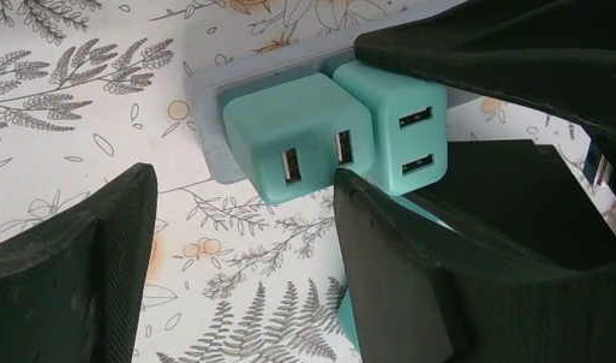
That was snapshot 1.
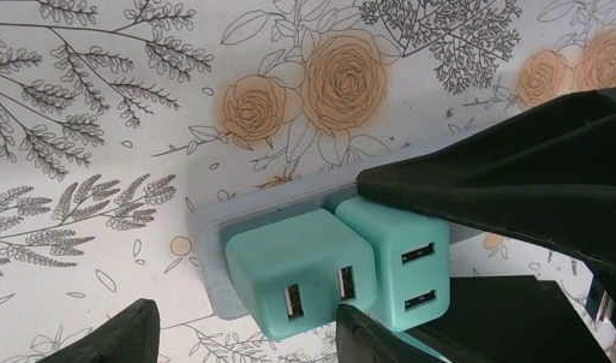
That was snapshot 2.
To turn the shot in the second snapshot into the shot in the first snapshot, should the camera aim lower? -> Yes
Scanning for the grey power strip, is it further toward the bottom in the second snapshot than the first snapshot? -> Yes
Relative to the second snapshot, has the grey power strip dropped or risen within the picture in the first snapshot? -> Risen
